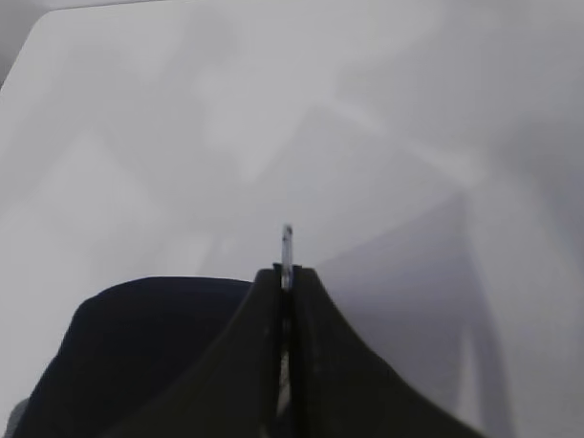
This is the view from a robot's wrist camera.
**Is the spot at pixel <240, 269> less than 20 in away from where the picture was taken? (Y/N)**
Y

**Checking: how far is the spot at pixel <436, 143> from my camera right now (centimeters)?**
Its depth is about 35.0 cm.

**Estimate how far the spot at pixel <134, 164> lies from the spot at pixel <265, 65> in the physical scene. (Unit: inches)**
roughly 6.5 in

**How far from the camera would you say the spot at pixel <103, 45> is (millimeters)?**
571 mm, roughly.

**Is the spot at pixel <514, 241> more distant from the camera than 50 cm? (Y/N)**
N

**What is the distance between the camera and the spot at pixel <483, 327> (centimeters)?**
About 29.8 cm from the camera.

